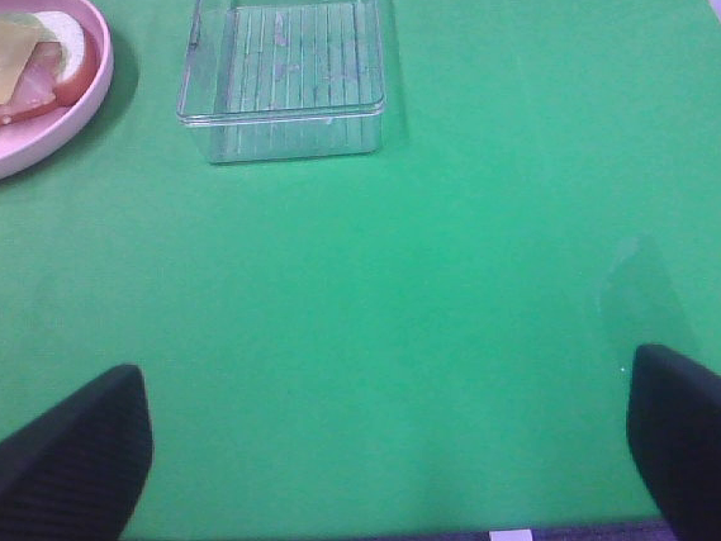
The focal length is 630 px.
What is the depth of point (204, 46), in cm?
46.5
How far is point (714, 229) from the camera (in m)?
0.397
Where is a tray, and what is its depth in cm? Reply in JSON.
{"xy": [284, 129], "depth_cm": 41.2}
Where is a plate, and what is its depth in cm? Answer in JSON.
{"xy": [51, 124], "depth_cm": 45.0}
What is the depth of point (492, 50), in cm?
49.4
